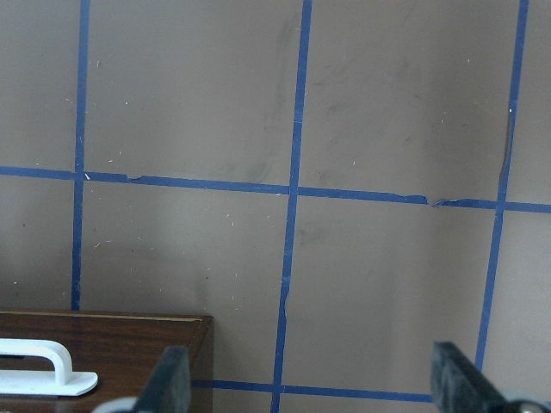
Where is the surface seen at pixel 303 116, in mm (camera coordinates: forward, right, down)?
(446, 30, -102)

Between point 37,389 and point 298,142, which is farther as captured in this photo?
point 298,142

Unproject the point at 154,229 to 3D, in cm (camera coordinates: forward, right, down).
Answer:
(46.1, -14.1, 2.4)

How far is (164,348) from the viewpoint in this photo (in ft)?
1.287

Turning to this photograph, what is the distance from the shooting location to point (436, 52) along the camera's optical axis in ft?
1.438

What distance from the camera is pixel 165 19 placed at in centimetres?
43.5

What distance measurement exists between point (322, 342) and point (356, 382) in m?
0.065

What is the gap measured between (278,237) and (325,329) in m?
0.124

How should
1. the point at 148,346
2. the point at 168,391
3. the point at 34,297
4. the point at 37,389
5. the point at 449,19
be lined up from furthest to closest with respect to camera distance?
the point at 34,297 > the point at 449,19 > the point at 148,346 > the point at 37,389 > the point at 168,391

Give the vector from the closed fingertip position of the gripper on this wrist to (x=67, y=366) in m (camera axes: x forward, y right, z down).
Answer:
(0.178, -0.190, 0.077)

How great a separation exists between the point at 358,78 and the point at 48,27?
1.132 feet

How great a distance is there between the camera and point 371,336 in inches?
18.65

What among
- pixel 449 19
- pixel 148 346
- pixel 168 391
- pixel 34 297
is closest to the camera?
pixel 168 391

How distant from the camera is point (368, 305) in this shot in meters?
0.470

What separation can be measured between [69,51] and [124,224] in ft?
0.659

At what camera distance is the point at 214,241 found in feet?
1.515

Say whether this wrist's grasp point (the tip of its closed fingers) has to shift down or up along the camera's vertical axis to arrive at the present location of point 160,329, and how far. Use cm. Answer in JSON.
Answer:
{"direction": "down", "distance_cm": 7.3}

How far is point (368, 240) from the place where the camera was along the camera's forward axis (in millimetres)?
461

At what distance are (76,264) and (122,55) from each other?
24.4 cm

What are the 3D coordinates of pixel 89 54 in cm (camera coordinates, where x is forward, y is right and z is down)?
(43.9, -20.6, -16.9)

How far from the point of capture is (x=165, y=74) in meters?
0.441

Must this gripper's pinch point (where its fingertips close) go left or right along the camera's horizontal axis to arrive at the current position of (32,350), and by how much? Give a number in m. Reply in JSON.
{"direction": "left", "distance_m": 0.212}

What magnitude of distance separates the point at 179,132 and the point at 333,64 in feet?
0.612

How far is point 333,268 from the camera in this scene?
1.526ft

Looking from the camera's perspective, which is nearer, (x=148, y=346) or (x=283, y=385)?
(x=148, y=346)

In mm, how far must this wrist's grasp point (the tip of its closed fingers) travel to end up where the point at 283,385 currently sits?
356

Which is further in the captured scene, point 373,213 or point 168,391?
point 373,213
